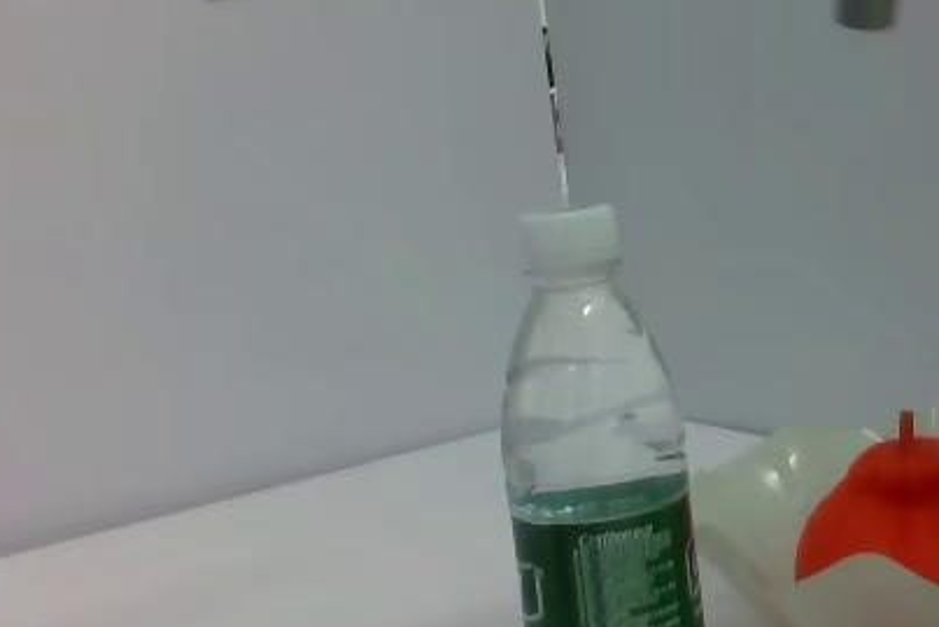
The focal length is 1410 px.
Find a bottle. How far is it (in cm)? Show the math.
Pixel: (592, 430)
Endpoints: (508, 498), (689, 478)
Span in the image = √((689 - 508)² + (498 - 478)²) = 182 px
Actual span ≈ 5.8 cm
Distance = focal length × actual span / span in the image = 1410 × 5.8 / 182 = 44.9 cm
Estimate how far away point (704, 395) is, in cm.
90.6
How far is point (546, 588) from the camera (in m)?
0.44
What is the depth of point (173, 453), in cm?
85.3
